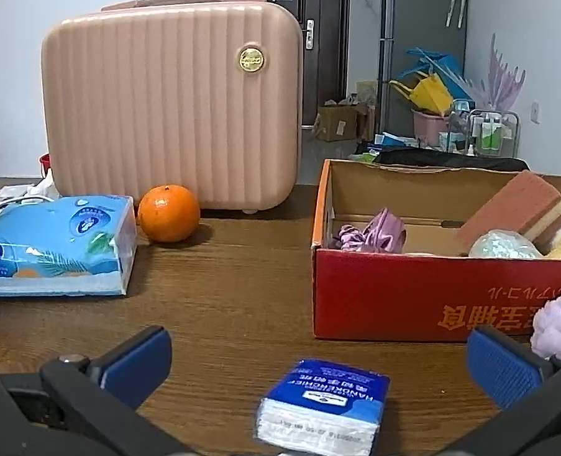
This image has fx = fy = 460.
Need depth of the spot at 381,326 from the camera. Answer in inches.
It's 12.1 in away.

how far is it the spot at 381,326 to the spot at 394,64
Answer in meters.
roughly 2.812 m

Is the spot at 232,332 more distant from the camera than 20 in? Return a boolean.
False

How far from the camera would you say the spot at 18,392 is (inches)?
Roughly 3.4 in.

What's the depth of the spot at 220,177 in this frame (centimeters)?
About 50.3 cm from the camera.

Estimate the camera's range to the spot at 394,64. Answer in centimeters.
280.1 cm or so.

